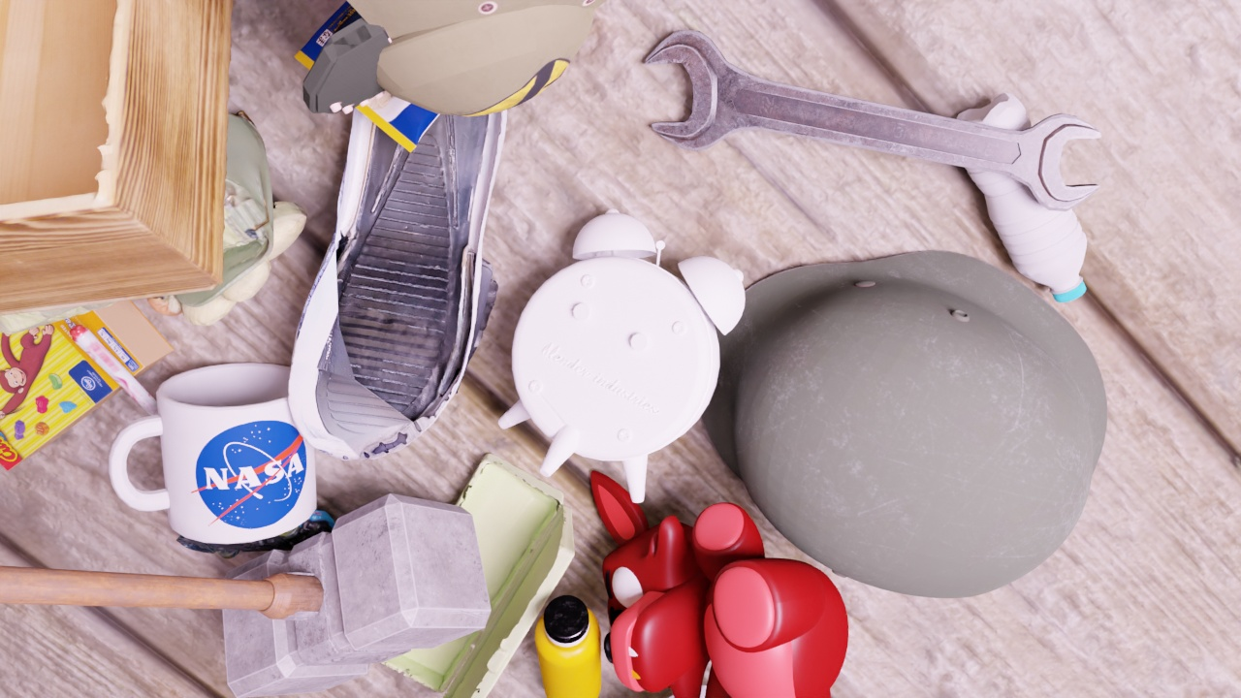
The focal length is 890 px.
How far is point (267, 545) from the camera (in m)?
0.608
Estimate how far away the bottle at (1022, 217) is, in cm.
55.4
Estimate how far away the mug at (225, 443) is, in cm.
57.2
